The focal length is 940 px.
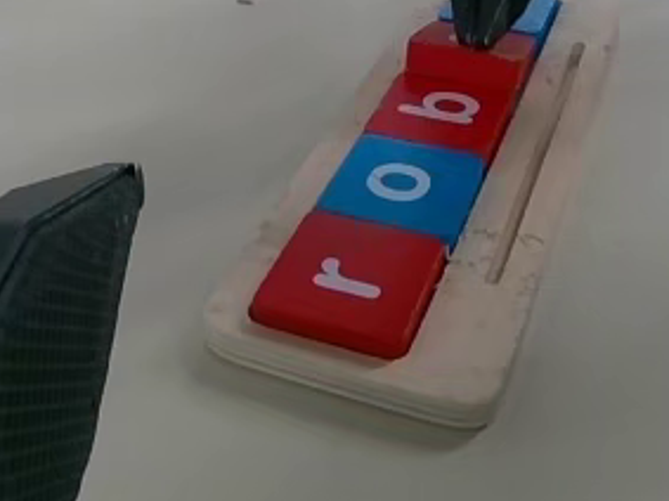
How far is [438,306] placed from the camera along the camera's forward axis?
18.5 cm

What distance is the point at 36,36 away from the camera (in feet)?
0.940

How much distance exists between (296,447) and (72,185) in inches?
3.62

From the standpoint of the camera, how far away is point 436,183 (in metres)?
0.208

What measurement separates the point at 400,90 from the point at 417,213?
5.0 centimetres

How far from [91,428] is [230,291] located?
9.9 centimetres

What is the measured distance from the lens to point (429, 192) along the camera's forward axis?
205 mm

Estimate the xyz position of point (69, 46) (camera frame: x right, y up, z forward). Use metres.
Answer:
(-0.079, 0.062, 0.281)

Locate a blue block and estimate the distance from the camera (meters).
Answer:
[533,12], 0.258 meters

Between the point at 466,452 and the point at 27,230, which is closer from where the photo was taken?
the point at 27,230

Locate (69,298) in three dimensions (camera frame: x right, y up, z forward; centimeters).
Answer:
(-2.3, -0.4, 8.4)

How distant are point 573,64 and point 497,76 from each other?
0.025 m

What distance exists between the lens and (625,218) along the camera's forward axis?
21.3cm

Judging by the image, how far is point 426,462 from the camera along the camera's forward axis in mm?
167

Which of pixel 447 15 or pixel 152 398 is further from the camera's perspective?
pixel 447 15

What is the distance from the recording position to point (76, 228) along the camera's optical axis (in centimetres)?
8.6

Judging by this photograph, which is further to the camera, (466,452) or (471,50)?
(471,50)

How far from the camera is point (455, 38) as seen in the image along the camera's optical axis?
0.804 feet
